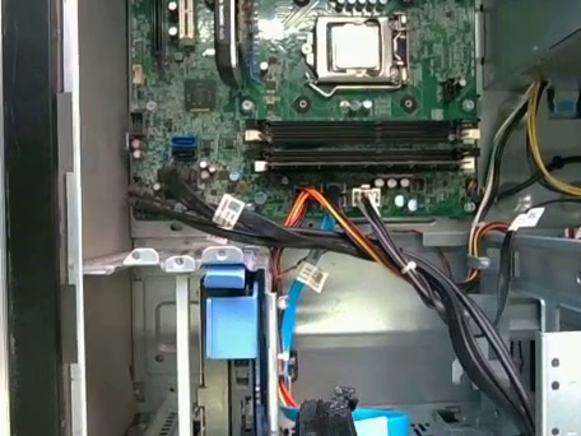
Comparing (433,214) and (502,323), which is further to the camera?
(433,214)

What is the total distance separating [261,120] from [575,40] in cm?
19.0

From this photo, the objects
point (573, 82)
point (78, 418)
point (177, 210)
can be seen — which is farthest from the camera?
point (573, 82)

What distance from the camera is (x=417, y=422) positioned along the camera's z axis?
361mm

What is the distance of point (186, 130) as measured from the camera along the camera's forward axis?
35.3 cm

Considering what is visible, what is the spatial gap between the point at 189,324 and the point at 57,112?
102 millimetres

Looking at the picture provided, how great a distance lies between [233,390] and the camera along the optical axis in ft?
0.722

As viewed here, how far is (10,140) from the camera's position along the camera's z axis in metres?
0.194

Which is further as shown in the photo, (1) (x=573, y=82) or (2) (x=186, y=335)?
(1) (x=573, y=82)

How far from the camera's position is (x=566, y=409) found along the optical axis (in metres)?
0.214

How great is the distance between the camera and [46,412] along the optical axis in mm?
195

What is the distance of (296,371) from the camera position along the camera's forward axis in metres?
0.364

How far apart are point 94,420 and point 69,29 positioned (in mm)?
197

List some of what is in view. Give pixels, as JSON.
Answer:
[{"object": "blue flat cable", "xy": [379, 425]}]

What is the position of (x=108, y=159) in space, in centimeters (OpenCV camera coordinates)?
(-10.9, -3.5, 30.3)

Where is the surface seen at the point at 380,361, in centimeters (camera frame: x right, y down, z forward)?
(6.8, 10.8, 37.6)

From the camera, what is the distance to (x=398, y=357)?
1.236ft

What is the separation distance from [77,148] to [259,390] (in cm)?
12.8
